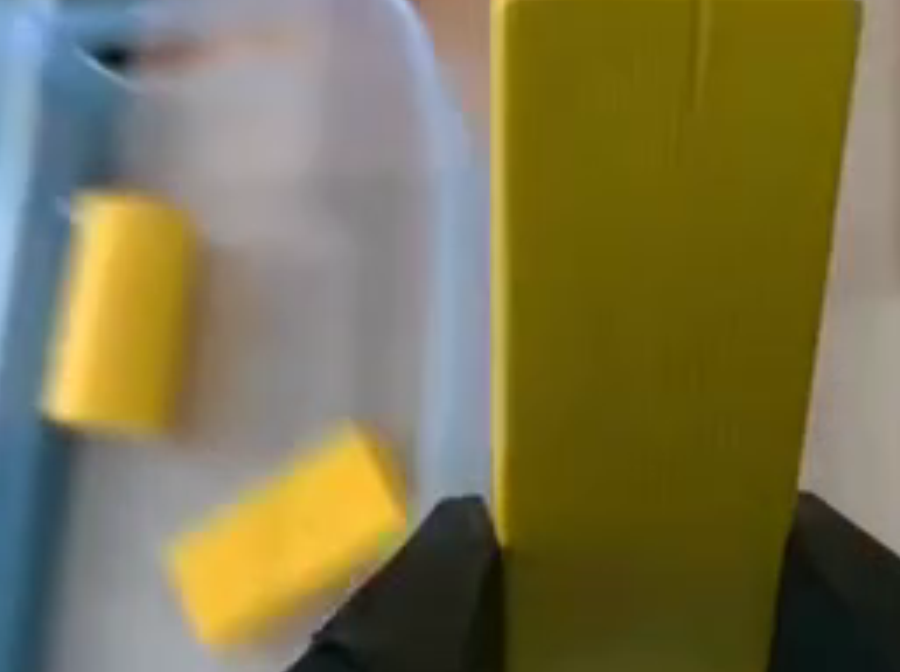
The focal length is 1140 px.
To reach the yellow block at [670, 64], does the yellow cylinder need to go left or right, judging by the image?
=> Right.
Considering the gripper fingers open to 0.01 meters, is the yellow cylinder too wide to fit between them? Yes or no?
=> Yes.
Does the yellow cylinder have to move farther from or closer to the camera to get to the yellow block at [670, 64]?
=> Closer.
